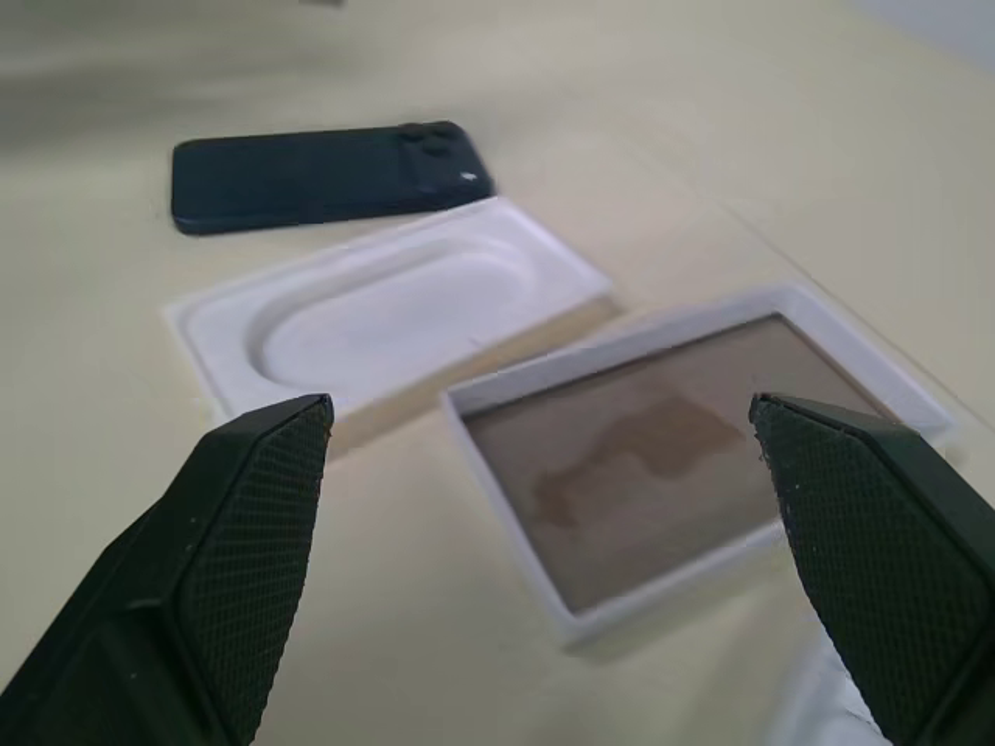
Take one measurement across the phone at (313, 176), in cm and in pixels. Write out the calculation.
Real size ≈ 16.3 cm
Edge pixels: (171, 189), (480, 161)
Size in the image = sqrt((480 - 171)^2 + (189 - 161)^2) = 310 px
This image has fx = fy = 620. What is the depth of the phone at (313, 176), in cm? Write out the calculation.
Distance = focal length * real size / size in the image = 620 * 16.3 / 310 = 32.6 cm
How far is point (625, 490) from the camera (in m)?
0.218
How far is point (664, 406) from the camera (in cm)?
24.6
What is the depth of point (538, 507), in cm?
21.1
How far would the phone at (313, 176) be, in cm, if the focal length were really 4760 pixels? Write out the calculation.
Distance = focal length * real size / size in the image = 4760 * 16.3 / 310 = 250.3 cm
